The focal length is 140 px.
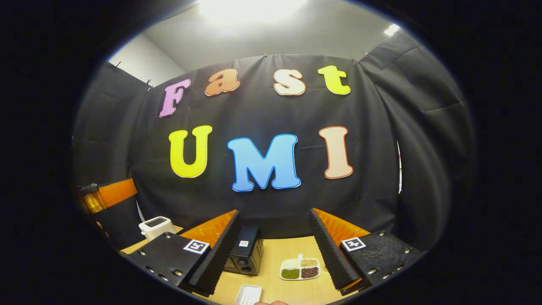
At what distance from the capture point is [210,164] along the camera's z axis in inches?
25.51

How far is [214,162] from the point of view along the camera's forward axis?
0.648 m

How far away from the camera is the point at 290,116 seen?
65.6 centimetres

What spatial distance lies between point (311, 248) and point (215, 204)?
0.552 metres

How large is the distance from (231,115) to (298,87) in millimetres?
415

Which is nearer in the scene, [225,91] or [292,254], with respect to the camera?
[292,254]

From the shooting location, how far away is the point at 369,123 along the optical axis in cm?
60.7

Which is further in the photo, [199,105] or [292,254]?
[199,105]

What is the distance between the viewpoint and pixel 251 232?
45.7 cm

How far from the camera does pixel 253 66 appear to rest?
2.259ft

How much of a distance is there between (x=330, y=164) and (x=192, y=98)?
36.04 inches

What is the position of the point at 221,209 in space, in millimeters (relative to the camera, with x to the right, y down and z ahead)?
(-267, 327, 629)

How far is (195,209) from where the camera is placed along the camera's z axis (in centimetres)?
63.3

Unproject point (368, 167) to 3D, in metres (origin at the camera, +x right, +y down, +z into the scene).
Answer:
(0.518, 0.077, 0.593)

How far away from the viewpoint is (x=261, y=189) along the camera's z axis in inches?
24.84

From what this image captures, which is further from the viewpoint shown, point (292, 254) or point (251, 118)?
point (251, 118)

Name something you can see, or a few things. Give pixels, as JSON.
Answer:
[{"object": "worktop", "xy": [292, 288]}]

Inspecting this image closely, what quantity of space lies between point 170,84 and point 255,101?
2.615ft
